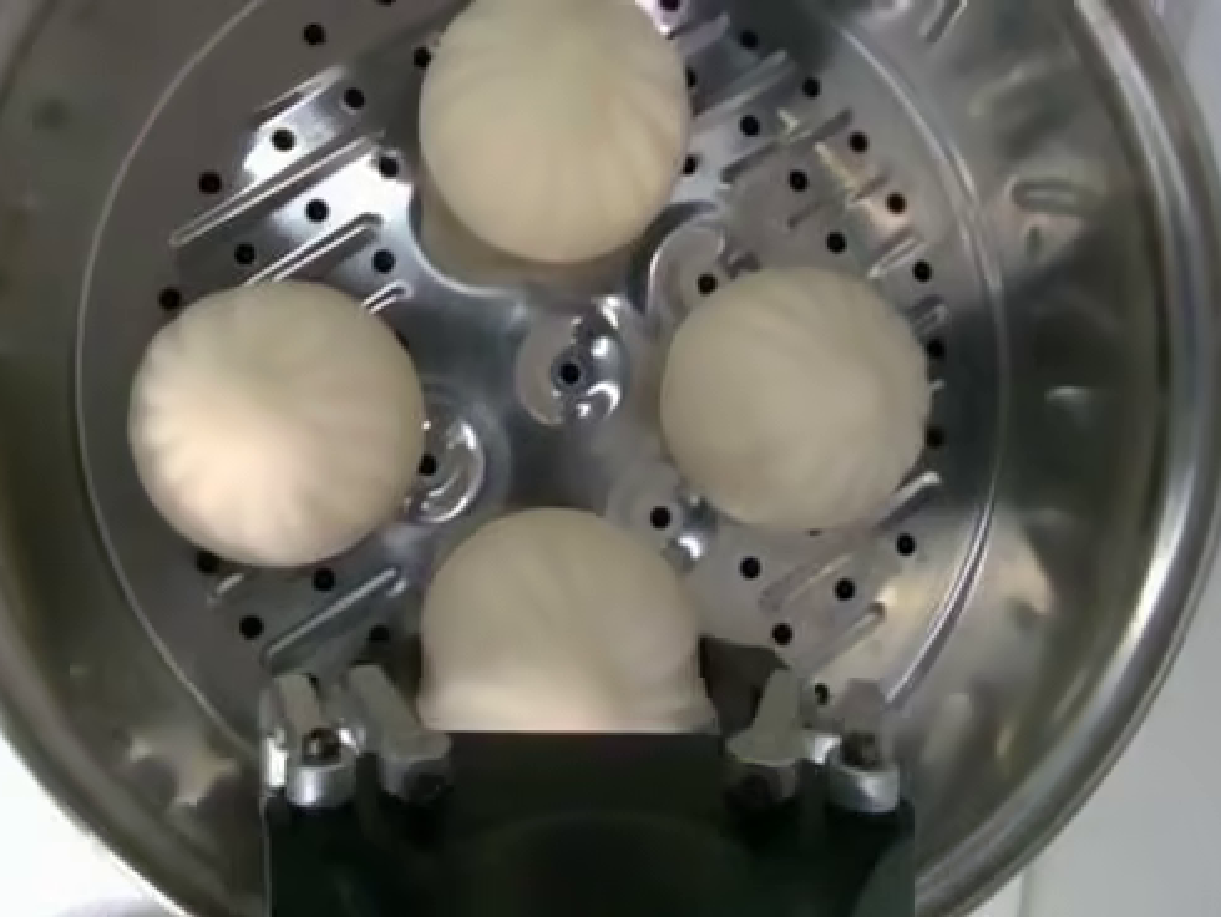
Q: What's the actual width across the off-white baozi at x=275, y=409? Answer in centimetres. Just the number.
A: 7.2
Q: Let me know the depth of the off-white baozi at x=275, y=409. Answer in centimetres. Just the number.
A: 18.8
